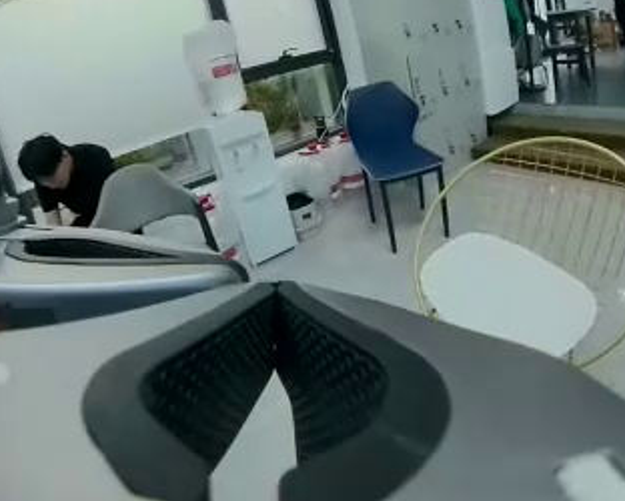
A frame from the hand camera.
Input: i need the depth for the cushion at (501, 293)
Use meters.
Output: Somewhere near 0.665 meters.
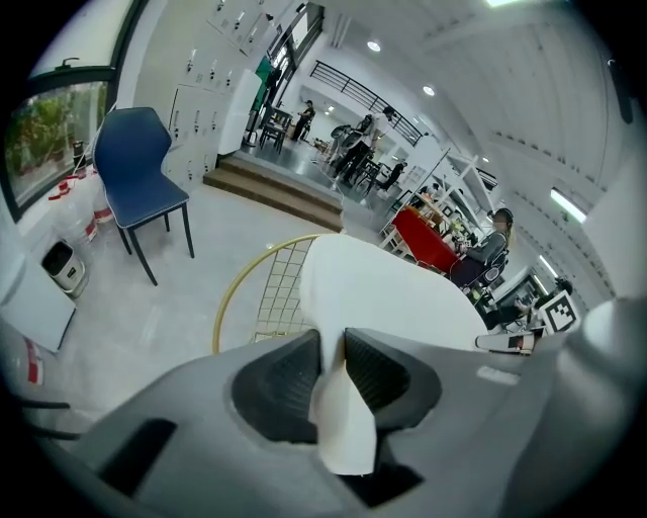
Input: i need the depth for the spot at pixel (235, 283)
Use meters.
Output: Somewhere near 0.268 meters.
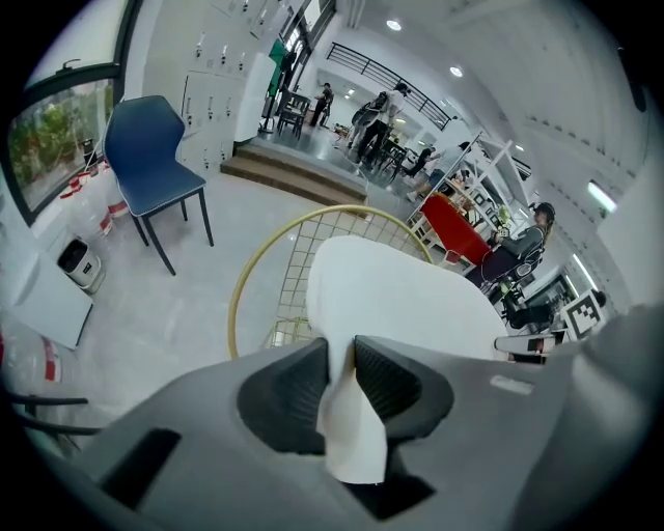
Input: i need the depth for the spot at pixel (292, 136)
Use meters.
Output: Somewhere near 2.221 meters.
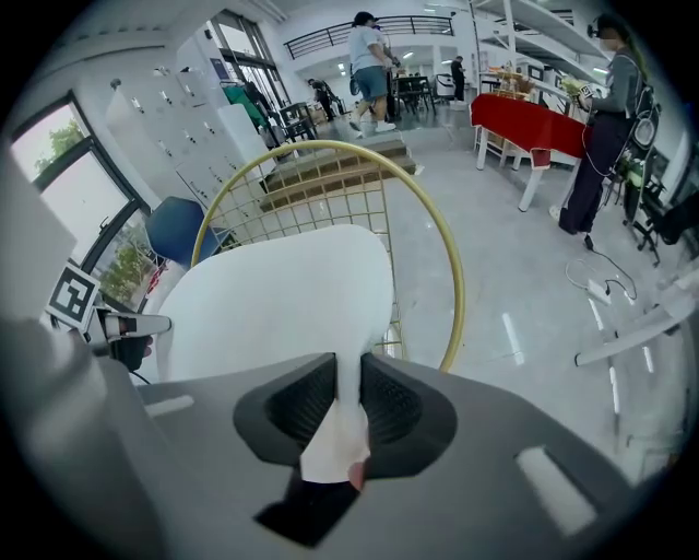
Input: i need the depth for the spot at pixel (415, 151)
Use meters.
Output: Somewhere near 1.674 meters.
